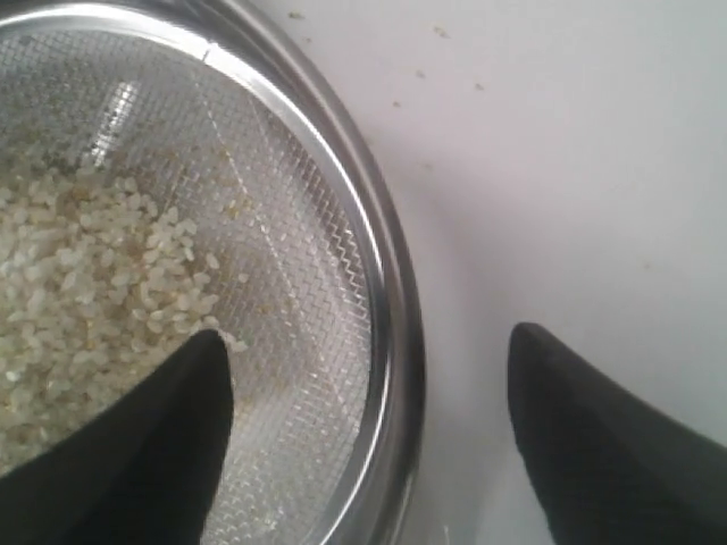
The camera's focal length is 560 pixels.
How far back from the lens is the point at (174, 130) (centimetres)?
Approx. 17.5cm
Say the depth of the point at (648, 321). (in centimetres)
Approx. 17.6cm
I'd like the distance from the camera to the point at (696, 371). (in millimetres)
Approx. 175mm
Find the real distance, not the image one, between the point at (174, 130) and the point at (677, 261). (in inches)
Approx. 6.4in
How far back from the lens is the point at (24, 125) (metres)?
Approx. 0.175m
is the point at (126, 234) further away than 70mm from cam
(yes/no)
Yes
